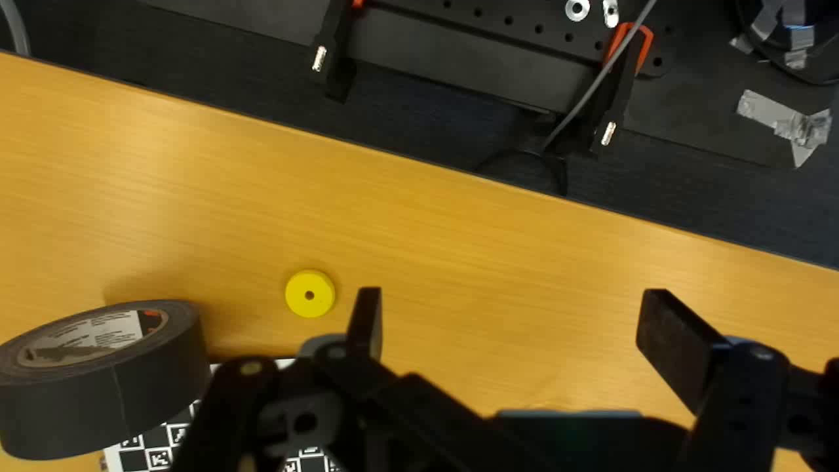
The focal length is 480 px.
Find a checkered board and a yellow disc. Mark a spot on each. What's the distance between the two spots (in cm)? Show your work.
Checkered board: pixel (144, 453), depth ~ 38.6 cm
Yellow disc: pixel (310, 289), depth ~ 36.5 cm
Gap across the image ~ 19.2 cm
Depth gap = 38.6 - 36.5 = 2.1 cm
Distance = sqrt(gap across the image**2 + depth gap**2) = sqrt(19.2**2 + 2.1**2) = 19.3 cm
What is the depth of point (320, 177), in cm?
34.9
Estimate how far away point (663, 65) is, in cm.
38.0
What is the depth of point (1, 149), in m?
0.343
